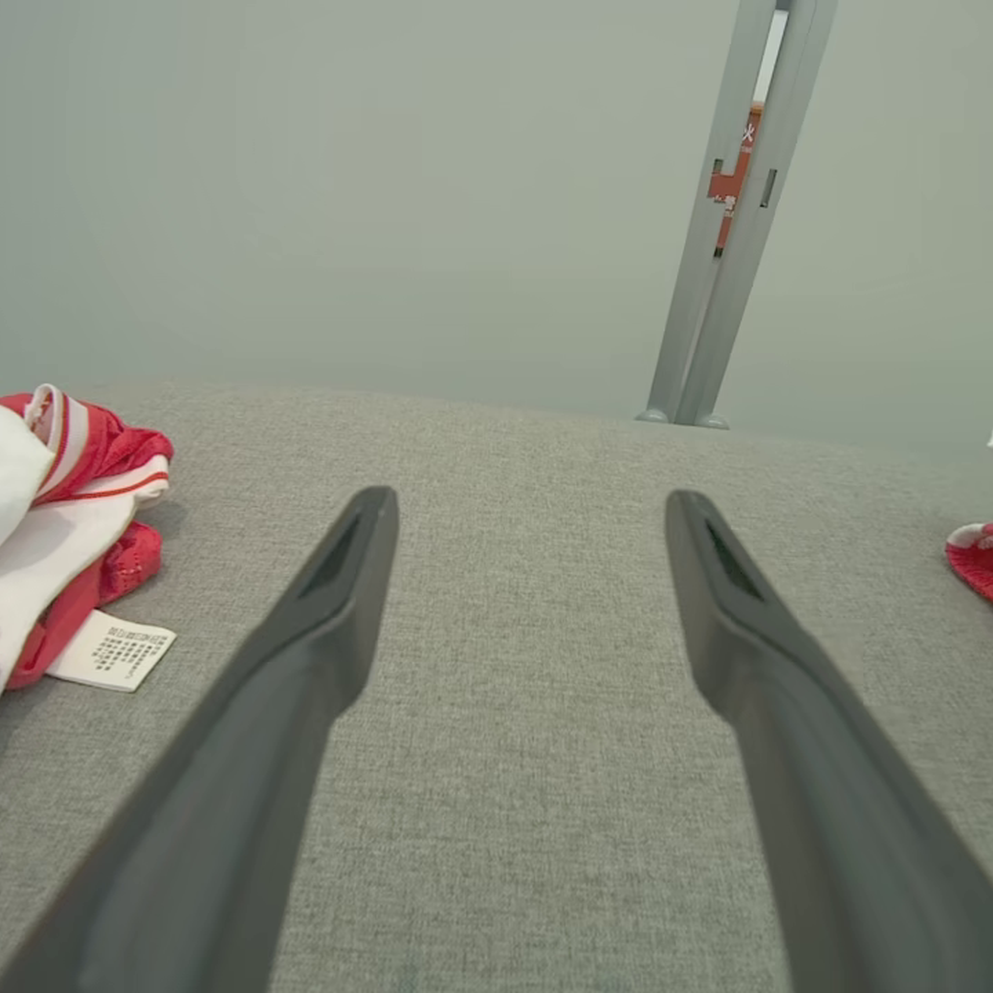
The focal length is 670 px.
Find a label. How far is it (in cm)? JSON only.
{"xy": [115, 650], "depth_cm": 22.8}
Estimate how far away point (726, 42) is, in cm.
57.4
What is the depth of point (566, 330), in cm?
71.0
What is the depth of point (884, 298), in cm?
68.9
